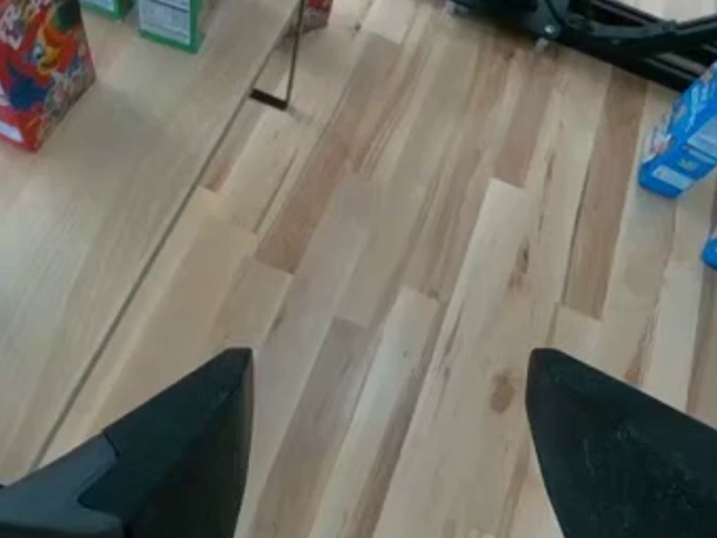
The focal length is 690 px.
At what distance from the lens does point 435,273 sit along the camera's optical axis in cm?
60.4

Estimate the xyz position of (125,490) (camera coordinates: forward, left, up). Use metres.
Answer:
(0.062, 0.021, -0.020)

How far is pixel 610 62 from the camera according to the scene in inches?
29.62

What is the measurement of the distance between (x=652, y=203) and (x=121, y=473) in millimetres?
698

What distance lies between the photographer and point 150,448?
0.07 meters

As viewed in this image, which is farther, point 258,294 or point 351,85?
point 351,85

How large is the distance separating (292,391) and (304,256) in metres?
0.12

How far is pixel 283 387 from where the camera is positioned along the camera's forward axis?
1.761 feet

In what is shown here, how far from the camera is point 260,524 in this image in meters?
0.49

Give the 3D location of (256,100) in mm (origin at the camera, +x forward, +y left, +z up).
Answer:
(645, 97, 160)

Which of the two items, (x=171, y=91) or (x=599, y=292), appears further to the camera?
(x=599, y=292)

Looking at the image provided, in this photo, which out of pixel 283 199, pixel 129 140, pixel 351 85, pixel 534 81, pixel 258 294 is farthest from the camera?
pixel 534 81

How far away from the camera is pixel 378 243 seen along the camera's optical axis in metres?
0.60

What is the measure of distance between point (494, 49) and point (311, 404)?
0.43 metres

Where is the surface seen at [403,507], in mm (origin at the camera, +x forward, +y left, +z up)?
(516, -34, -179)

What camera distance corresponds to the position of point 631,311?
2.053ft

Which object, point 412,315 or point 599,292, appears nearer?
point 412,315

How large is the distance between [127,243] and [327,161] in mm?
266

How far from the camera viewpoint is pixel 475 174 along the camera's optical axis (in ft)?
2.16

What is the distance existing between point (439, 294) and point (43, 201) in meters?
0.33

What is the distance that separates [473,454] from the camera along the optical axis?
21.36 inches

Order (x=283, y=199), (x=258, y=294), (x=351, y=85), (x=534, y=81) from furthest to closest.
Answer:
(x=534, y=81) → (x=351, y=85) → (x=283, y=199) → (x=258, y=294)

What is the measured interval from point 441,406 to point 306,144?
267 millimetres
